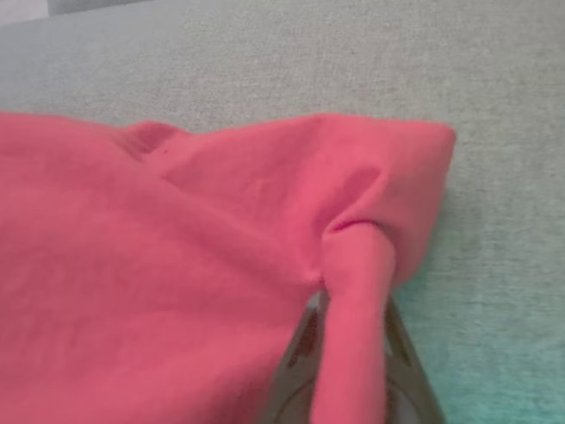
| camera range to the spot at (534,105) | 0.139 metres |
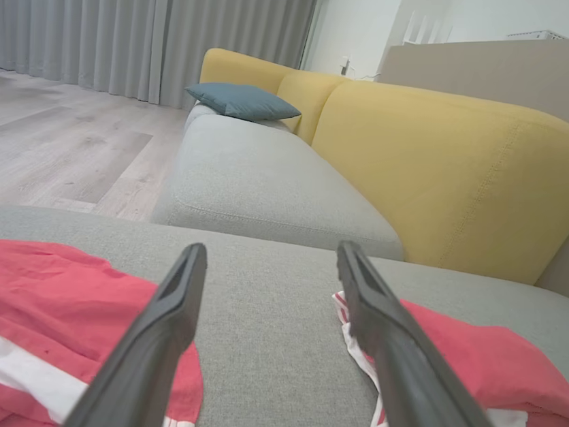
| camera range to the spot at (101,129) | 2.106 metres |
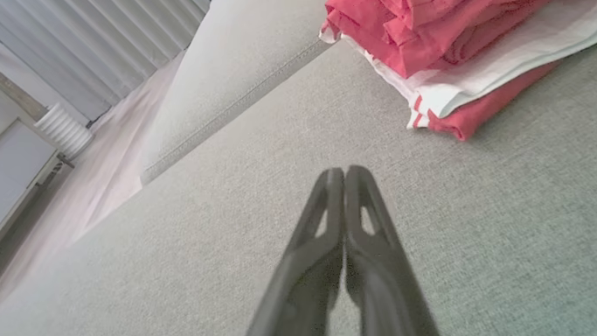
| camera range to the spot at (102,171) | 2.529 metres |
